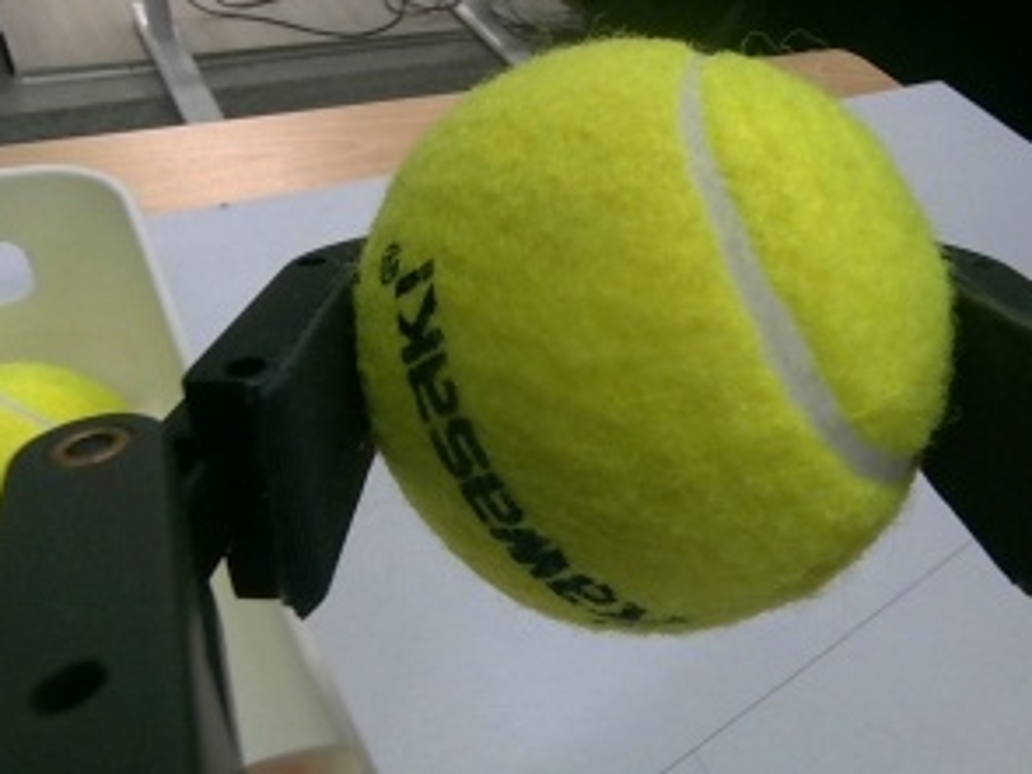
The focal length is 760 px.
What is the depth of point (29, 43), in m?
1.560
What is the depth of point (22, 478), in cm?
6.6
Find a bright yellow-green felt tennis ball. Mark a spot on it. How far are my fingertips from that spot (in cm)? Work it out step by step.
Where the fingertips would meet: at (621, 324), depth ≈ 10.8 cm
Bright yellow-green felt tennis ball: at (655, 327), depth ≈ 5.6 cm
Forward = object depth - fingertip depth = 5.6 - 10.8 = -5.2 cm
Right of the fingertips ≈ 0.0 cm
Down from the fingertips ≈ 0.2 cm
Distance = √(forward² + right² + down²) = √((-5.2)² + 0.0² + 0.2²) = 5.2 cm
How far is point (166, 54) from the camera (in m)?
1.565
